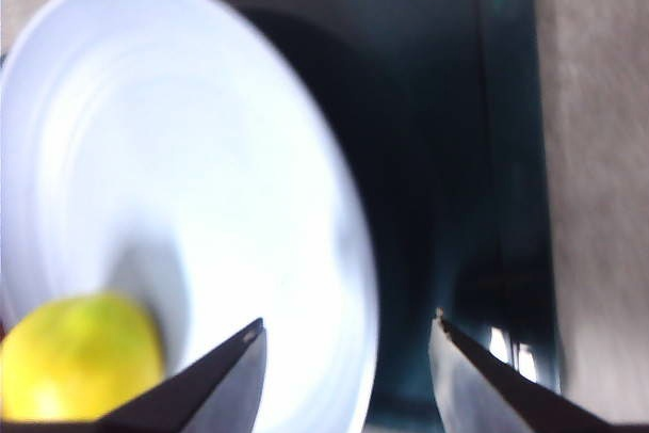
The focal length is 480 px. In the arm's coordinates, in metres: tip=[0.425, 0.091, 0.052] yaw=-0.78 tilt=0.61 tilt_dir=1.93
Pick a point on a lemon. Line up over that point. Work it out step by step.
Lemon: pixel (74, 356)
Spot straight below the gripper: (368, 344)
Error right in the image ≈ -0.105 m
Error up in the image ≈ -0.019 m
Image right, in the arm's axes = (cos(yaw), sin(yaw)) = (cos(-0.78), sin(-0.78)) = (0.711, -0.703)
Image up, in the arm's axes = (-sin(yaw), cos(yaw)) = (0.703, 0.711)
Move = error right · image right + error up · image up = -0.105 · (0.711, -0.703) + (-0.019) · (0.703, 0.711) = (-0.088, 0.060) m
New position = tip + move = (0.425, 0.091) + (-0.088, 0.060) = (0.337, 0.151) m
Length of the move = √((-0.088)² + 0.060²) = 0.107 m
Lined up before moving (within 0.02 m)? 0.107 ≥ 0.02, so no
